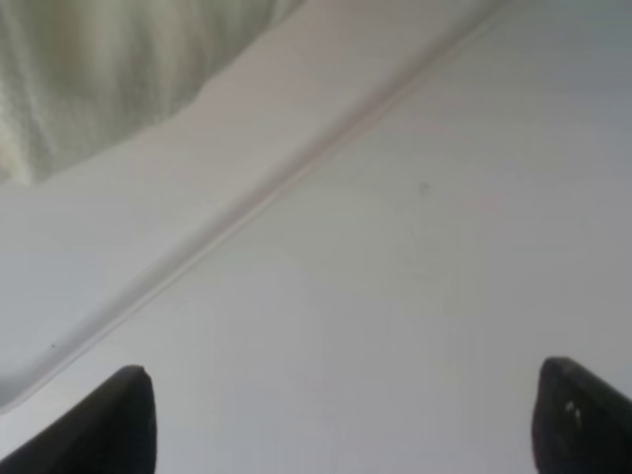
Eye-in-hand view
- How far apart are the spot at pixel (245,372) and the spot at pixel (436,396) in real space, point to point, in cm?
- 7.9 centimeters
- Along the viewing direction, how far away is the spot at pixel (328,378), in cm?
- 24.3 centimeters
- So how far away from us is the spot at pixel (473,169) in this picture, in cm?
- 22.6 centimeters
